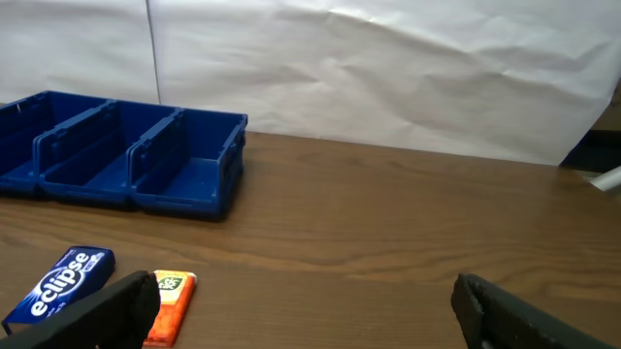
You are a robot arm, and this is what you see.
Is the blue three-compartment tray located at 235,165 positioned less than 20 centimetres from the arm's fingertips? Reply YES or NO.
NO
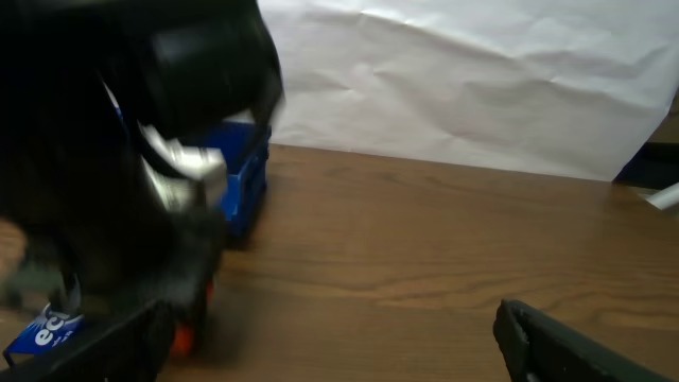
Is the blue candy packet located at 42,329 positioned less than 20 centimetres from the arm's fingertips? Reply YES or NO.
NO
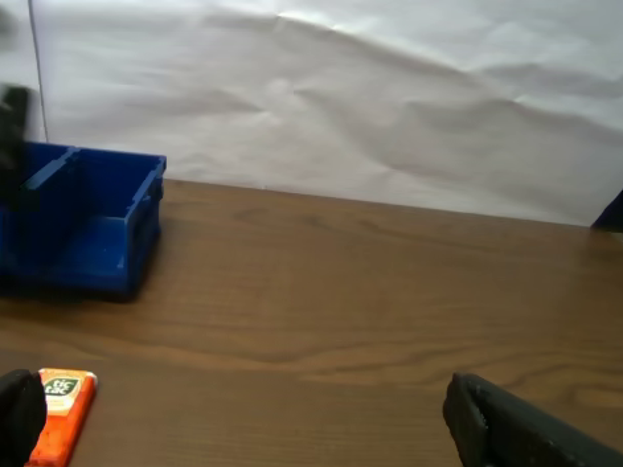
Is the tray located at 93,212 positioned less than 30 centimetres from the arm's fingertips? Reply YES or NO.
NO
